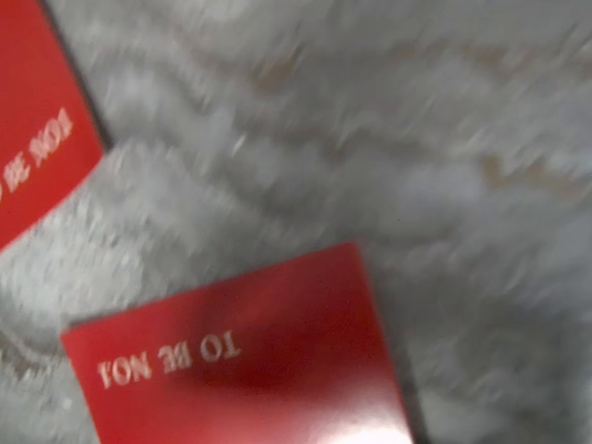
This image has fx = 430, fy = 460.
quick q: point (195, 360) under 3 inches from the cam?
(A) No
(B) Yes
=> (A)
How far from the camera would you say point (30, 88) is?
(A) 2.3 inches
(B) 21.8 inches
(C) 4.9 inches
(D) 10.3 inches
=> (C)
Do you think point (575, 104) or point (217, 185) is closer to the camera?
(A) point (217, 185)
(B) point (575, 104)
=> (B)
